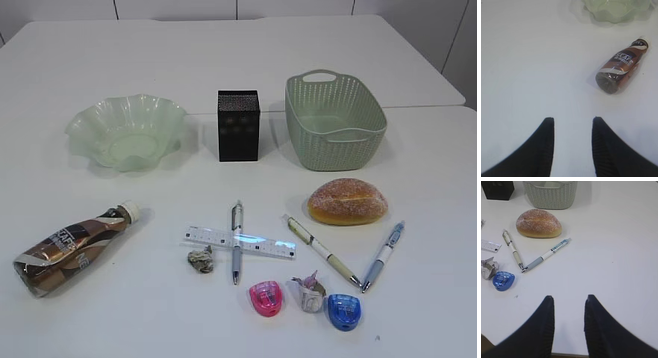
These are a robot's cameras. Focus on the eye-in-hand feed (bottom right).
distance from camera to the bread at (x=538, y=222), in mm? 417
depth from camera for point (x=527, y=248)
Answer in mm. 443
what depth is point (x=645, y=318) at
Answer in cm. 34.0
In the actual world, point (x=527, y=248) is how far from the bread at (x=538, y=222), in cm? 7.0
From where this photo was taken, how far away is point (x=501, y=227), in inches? 19.3
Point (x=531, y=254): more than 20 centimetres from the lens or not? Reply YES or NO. YES
